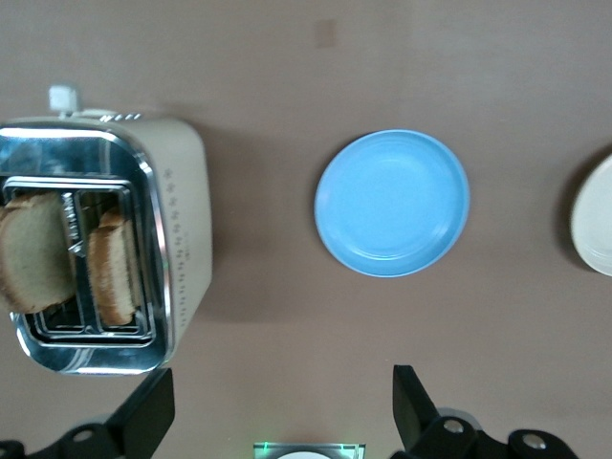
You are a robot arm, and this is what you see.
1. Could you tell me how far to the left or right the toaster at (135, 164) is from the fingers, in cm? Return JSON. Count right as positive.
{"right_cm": -13}
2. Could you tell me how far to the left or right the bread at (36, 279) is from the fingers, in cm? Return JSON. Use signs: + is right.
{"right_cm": -23}
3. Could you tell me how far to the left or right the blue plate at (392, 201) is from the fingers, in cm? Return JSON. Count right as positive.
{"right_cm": 12}
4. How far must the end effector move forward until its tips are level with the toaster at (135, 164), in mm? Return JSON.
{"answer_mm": 149}
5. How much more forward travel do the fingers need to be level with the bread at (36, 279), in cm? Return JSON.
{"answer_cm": 15}
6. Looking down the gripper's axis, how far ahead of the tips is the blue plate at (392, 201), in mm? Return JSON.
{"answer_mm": 343}
